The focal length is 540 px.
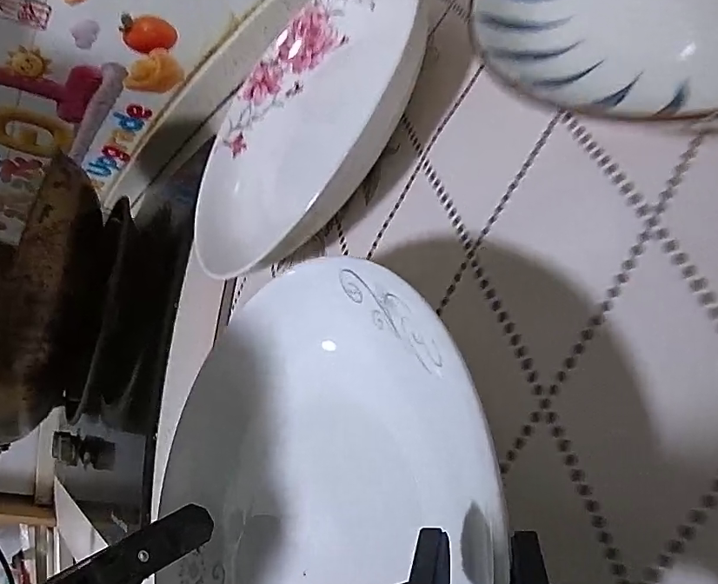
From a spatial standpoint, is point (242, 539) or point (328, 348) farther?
point (242, 539)

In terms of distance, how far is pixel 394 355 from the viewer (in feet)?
0.49

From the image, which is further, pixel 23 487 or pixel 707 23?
pixel 23 487

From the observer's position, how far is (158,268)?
1.656 ft

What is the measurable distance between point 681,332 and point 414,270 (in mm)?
109

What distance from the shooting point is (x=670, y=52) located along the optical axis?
14.7 cm

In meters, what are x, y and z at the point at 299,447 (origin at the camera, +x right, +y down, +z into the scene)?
(-0.022, 0.054, 0.185)

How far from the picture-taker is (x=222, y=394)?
0.21 meters

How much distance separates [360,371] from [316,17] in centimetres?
28.1

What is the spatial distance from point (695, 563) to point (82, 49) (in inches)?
24.26

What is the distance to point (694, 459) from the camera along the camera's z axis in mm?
106

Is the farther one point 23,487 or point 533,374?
point 23,487

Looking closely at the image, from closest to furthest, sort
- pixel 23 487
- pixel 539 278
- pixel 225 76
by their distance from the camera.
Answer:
pixel 539 278
pixel 225 76
pixel 23 487

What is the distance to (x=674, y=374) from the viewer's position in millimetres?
117

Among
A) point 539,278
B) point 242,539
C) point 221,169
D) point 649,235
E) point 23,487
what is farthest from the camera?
point 23,487

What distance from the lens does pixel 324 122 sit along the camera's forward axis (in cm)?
31.8

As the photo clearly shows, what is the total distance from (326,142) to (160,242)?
293 millimetres

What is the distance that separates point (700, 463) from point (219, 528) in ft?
0.60

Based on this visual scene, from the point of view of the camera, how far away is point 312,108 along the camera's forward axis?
1.117ft

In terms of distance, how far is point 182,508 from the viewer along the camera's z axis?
0.668ft

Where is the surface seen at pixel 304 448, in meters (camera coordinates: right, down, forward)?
(-0.020, 0.054, 0.183)

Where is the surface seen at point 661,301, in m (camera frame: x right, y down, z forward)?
(0.079, 0.000, 0.126)

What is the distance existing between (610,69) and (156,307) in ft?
1.38
